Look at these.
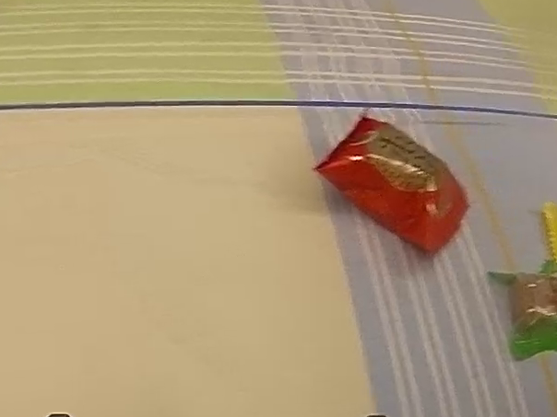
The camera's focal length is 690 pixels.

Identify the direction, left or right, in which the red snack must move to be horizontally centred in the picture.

left

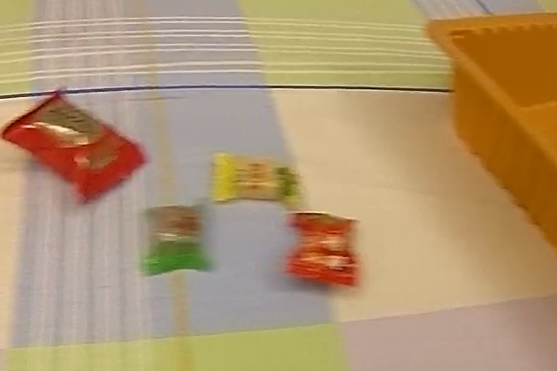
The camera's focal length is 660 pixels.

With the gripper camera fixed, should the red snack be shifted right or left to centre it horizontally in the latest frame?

right

